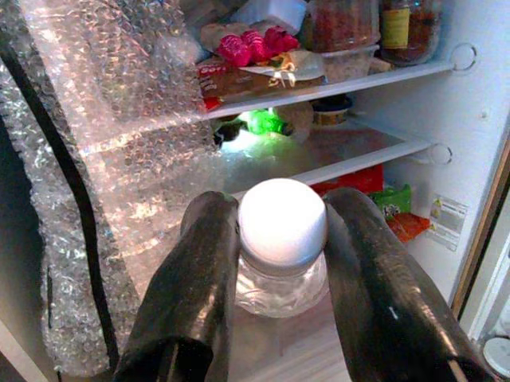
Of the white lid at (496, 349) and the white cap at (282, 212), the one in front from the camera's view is the white cap.
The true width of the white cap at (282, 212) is 0.9 inches.
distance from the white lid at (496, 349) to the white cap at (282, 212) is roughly 31.4 inches
